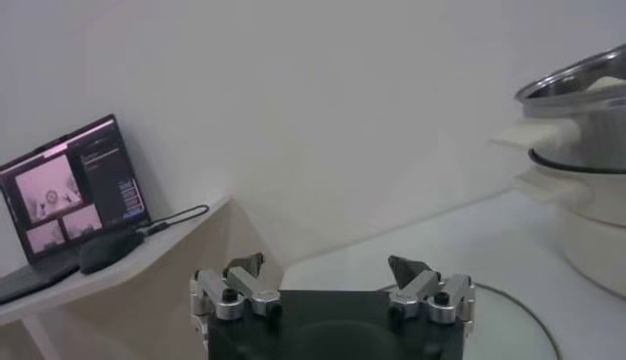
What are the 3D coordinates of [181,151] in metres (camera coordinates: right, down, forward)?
(-0.302, -0.069, 0.727)

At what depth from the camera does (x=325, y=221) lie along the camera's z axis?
715 millimetres

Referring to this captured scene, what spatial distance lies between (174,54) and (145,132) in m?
0.189

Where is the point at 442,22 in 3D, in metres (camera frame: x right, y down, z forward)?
(0.236, -0.293, 0.589)

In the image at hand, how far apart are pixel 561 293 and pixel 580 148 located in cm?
17.7

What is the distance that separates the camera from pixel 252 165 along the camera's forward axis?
71.0 cm

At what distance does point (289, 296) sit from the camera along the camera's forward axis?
16.6 centimetres

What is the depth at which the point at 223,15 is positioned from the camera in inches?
25.38

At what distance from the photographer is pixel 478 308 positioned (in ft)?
1.279

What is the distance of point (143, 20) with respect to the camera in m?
0.671

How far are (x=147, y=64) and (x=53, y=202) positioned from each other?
40.9cm

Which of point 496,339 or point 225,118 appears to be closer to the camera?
point 496,339

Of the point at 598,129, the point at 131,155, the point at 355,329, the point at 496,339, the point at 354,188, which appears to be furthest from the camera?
the point at 131,155

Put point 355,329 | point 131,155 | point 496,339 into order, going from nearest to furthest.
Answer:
point 355,329 → point 496,339 → point 131,155

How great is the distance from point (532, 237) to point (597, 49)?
0.370 m

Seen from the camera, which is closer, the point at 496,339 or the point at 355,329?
the point at 355,329

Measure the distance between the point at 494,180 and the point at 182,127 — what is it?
0.669 metres

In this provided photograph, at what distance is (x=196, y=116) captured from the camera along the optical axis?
27.67 inches

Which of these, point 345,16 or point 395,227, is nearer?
point 345,16

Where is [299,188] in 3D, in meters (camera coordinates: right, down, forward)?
(-0.032, 0.015, 0.706)

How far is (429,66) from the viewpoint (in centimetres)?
60.9

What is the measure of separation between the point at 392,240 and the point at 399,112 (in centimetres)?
25.5

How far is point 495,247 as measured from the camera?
488 millimetres
